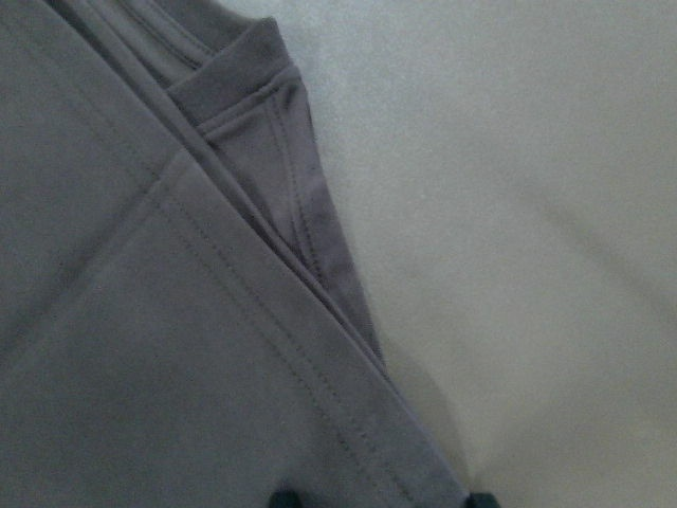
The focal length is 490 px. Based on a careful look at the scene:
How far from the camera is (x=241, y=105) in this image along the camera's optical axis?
16.3cm

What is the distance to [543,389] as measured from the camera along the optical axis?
146mm

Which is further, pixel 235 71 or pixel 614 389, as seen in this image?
pixel 235 71

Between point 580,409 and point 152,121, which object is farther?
point 152,121

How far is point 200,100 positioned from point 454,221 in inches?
3.69

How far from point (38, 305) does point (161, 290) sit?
4.4cm

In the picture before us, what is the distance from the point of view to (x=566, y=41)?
157 mm

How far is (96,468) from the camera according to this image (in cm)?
15.6

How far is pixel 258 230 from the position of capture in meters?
0.16

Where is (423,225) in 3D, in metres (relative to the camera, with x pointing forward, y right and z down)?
(0.155, 0.027, -0.008)

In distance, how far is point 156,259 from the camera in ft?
0.53

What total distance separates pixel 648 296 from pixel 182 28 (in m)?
0.17

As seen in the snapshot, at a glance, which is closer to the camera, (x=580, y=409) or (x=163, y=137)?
(x=580, y=409)

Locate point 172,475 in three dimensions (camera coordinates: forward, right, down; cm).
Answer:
(15.2, -5.2, 7.0)

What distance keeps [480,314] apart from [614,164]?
6.2 cm

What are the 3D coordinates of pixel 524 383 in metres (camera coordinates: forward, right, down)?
(0.147, 0.055, 0.039)

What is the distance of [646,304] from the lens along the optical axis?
0.14m

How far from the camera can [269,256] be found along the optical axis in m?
0.16

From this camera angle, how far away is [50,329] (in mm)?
162

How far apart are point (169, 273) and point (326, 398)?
6.5 cm

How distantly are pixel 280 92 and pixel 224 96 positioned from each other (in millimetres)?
19
